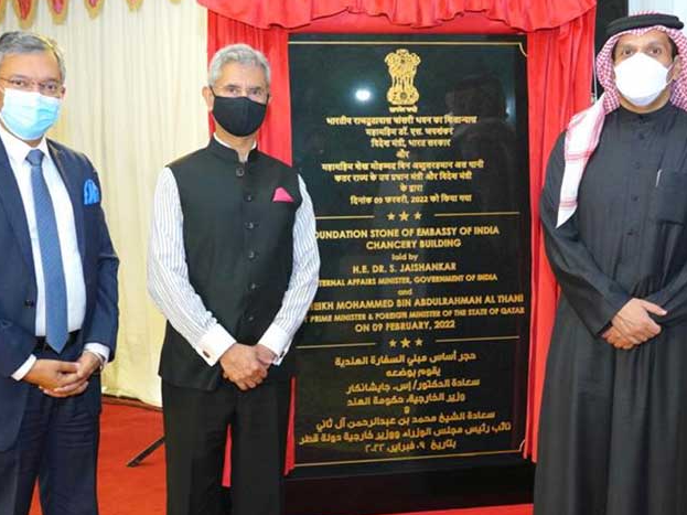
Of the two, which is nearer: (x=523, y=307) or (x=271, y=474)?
(x=271, y=474)

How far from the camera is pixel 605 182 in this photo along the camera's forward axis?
9.41 feet

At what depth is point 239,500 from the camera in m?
2.90

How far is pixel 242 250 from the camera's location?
9.15 ft

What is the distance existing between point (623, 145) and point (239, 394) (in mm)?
1396

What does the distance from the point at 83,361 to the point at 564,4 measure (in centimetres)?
211

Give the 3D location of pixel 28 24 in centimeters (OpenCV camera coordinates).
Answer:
(-221, -164, 690)

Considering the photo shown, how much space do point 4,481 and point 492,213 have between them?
6.32 ft

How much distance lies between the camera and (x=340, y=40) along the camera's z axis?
3466 mm

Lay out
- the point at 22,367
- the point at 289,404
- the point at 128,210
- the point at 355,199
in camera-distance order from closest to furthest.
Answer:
1. the point at 22,367
2. the point at 289,404
3. the point at 355,199
4. the point at 128,210

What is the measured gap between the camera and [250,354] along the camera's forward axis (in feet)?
8.97

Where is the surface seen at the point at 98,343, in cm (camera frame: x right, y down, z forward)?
(-68, 24, 269)

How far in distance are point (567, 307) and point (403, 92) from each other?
1.07 meters

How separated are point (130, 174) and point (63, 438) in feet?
13.3

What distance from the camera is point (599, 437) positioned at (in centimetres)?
285

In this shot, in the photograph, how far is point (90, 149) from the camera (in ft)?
22.2

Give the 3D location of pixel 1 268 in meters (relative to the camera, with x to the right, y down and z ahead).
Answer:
(-0.89, 0.03, 2.54)

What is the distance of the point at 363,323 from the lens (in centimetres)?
354

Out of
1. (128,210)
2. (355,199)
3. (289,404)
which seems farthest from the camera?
(128,210)

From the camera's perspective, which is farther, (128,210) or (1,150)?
(128,210)

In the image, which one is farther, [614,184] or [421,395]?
[421,395]

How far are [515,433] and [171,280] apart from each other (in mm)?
1595

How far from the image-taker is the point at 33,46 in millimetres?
2579
